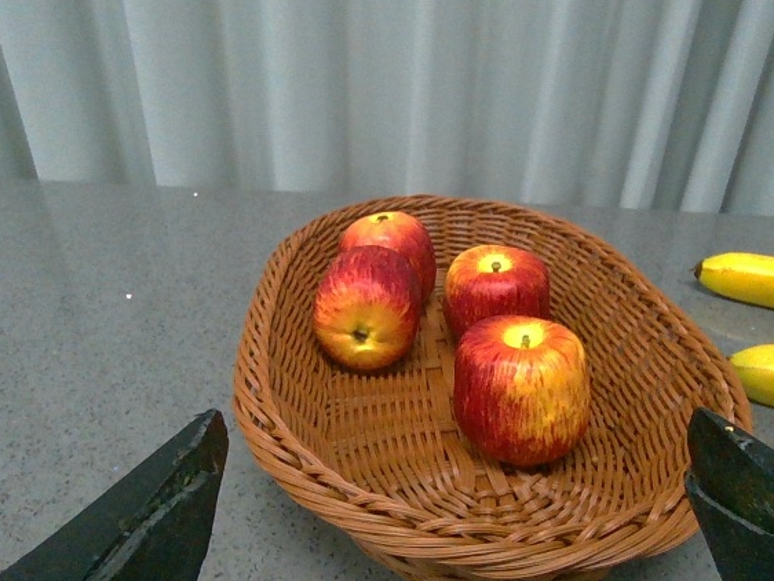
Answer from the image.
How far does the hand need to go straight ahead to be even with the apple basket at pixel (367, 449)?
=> 132 mm or so.
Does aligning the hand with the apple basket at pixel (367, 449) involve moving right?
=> nope
